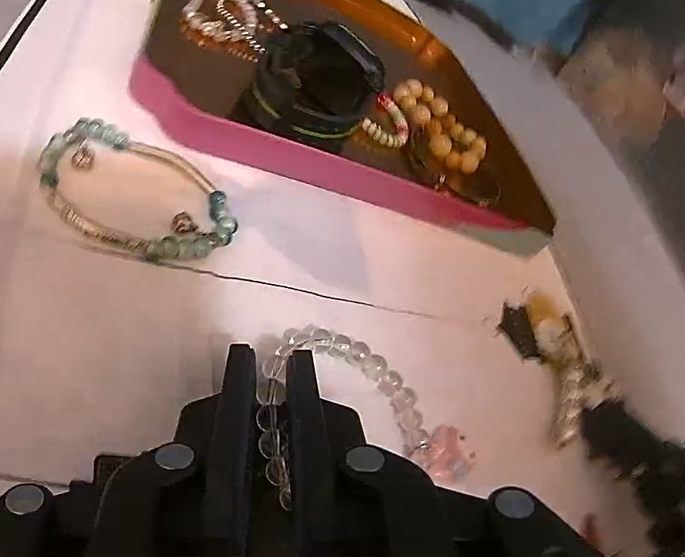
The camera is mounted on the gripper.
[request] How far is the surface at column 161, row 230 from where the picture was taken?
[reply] about 14.0 cm
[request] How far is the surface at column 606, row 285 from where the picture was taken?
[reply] about 33.9 cm
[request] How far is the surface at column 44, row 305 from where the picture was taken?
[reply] about 10.6 cm
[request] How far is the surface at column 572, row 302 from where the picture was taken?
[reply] about 28.2 cm
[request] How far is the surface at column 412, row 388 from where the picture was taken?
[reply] about 16.5 cm
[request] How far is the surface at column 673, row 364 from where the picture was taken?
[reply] about 35.4 cm
